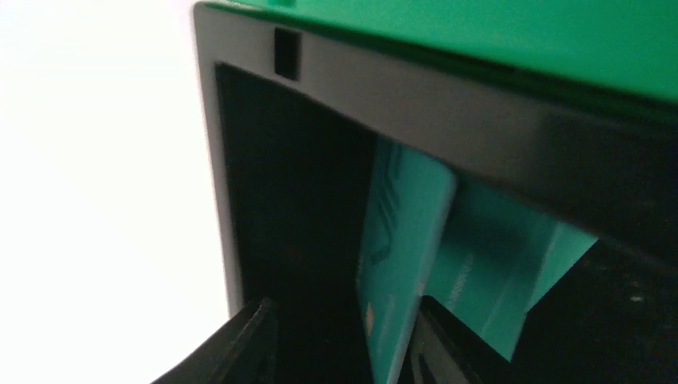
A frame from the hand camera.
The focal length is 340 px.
- What is the distance that the fingertips are from the teal credit card at column 404, row 241? Roughly is fine.
- 3 centimeters.
- Starting from the current fingertip position, how should the arm move in the gripper frame to reach the black bin at column 257, row 105?
Options: 2 centimeters left / 6 centimeters down / 1 centimeter forward | 2 centimeters left / 6 centimeters up / 1 centimeter forward | 2 centimeters right / 6 centimeters down / 1 centimeter forward | 2 centimeters right / 6 centimeters up / 1 centimeter forward
- 2 centimeters left / 6 centimeters up / 1 centimeter forward
